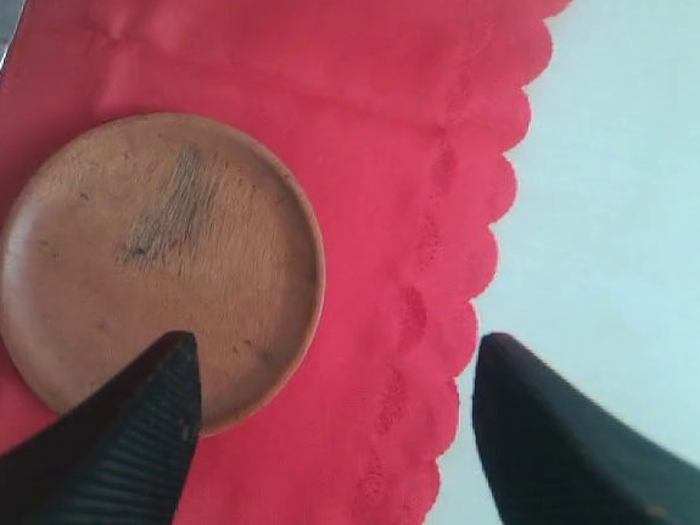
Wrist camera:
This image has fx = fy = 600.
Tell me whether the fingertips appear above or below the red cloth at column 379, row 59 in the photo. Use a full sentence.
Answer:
In the photo, the fingertips are below the red cloth at column 379, row 59.
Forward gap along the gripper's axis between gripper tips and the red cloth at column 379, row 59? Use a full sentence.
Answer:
Moving straight along its axis, the tool tip reaches the level of the red cloth after 202 millimetres.
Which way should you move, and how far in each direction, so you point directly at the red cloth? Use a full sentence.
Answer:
The alignment correction needed for the red cloth in the gripper's own frame is 23 millimetres to the right and 40 millimetres up.
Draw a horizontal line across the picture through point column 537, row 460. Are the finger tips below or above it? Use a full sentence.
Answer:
The finger tips appear above point column 537, row 460 in the picture.
